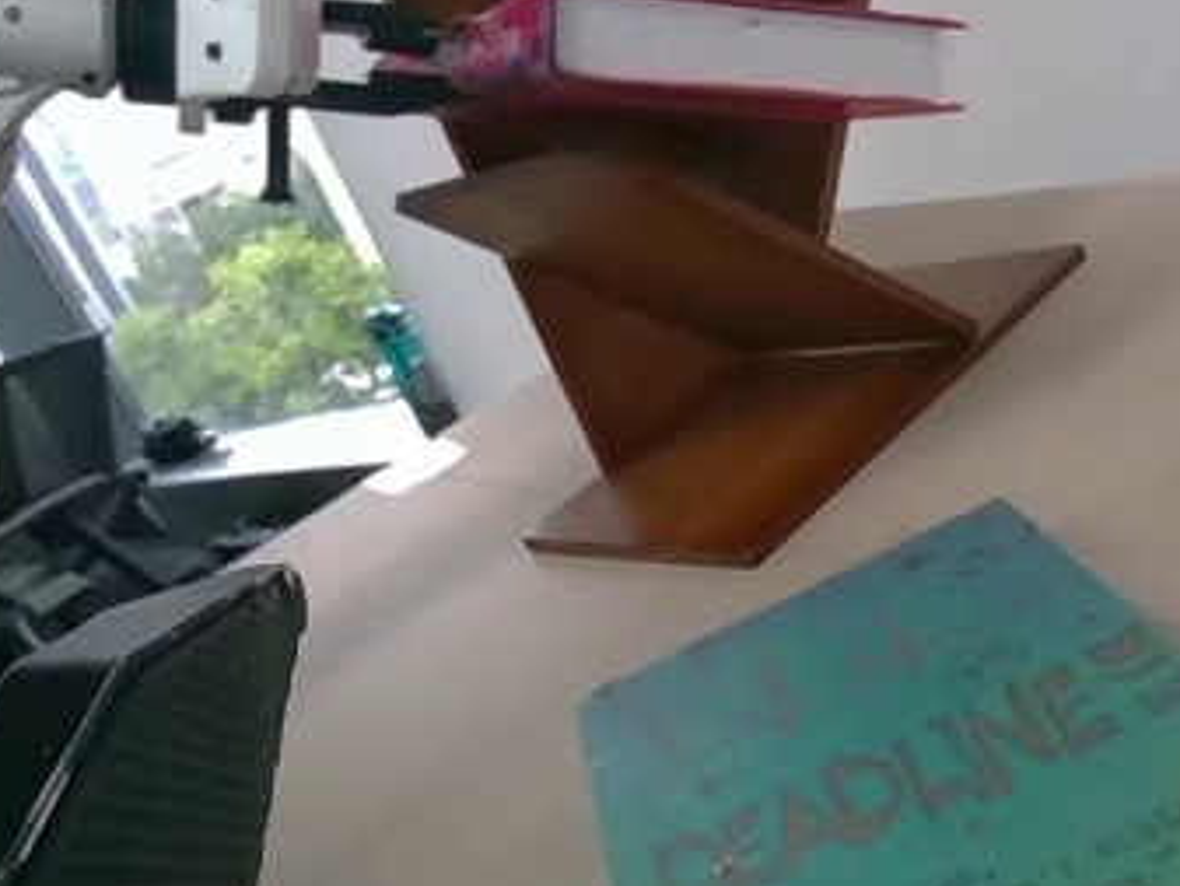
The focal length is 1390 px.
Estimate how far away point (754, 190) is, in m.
0.635
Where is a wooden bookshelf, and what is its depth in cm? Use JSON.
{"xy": [733, 355], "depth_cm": 77.3}
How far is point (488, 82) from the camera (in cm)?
51.0
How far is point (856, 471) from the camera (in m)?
0.615
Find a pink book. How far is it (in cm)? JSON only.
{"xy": [572, 40], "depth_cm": 45.5}
